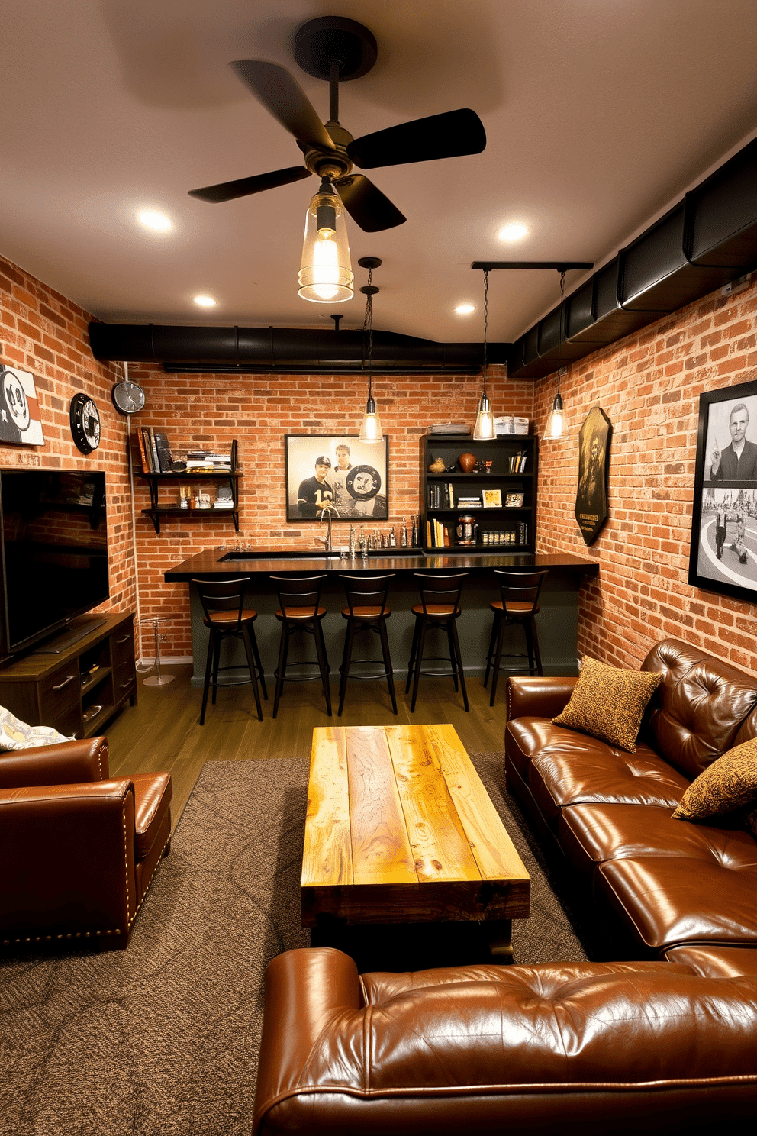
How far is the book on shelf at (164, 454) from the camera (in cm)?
514.8
